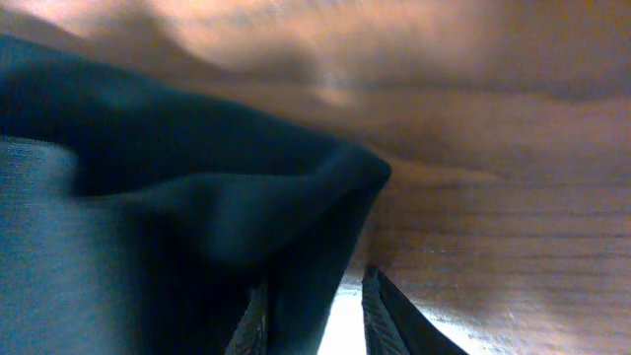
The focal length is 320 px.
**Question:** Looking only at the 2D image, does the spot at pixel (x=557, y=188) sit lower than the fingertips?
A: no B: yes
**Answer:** A

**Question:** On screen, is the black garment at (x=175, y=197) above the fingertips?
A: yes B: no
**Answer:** A

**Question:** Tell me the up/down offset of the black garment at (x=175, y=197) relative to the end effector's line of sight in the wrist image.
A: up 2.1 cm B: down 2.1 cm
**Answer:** A

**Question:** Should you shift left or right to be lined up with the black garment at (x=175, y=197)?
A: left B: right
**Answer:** A

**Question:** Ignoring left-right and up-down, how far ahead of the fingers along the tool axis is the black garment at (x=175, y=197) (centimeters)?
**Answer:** 2.1 cm

